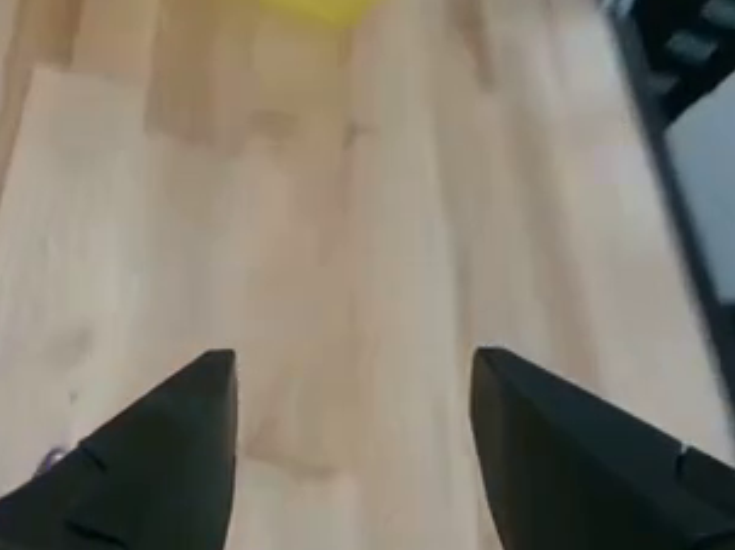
Q: Find the real distance, not the image one, between pixel (192, 350) and pixel (294, 381). Use centimetres. Digits only.
A: 3.7
Q: ok so pixel (192, 350) and pixel (508, 175), which one is further away from the camera in this shot
A: pixel (508, 175)
Q: Now find how far pixel (583, 350) is from pixel (716, 44). Use centimetres. Digits only.
A: 44.5
